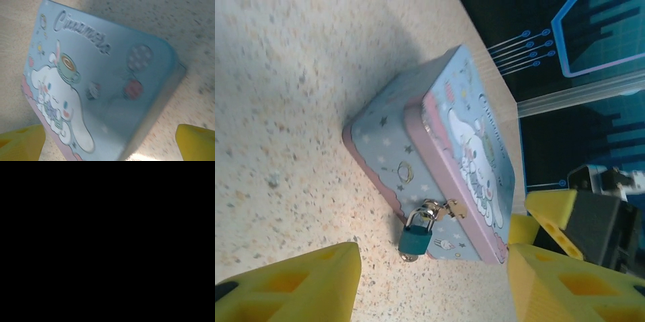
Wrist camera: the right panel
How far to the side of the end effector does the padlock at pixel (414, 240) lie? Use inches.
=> It comes to 0.6 in to the left.
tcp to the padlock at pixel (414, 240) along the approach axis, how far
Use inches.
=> 3.6 in ahead.
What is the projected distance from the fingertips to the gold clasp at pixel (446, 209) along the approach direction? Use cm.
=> 9.7 cm from the fingertips.
